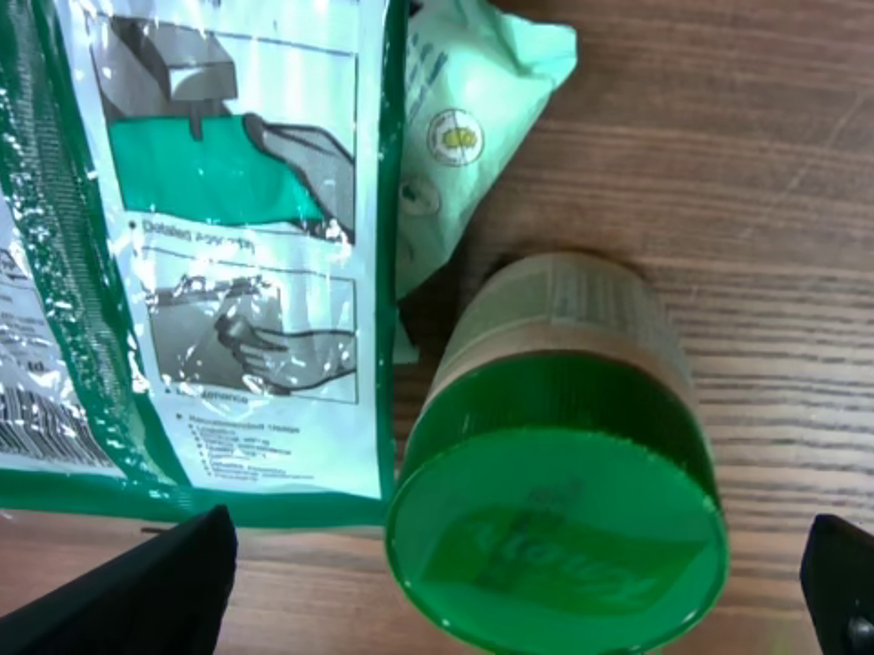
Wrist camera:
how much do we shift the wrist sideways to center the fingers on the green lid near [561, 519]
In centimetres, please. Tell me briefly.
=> 0.8 centimetres right or so.
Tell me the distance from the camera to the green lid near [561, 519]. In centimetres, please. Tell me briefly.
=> Its depth is about 10.5 centimetres.
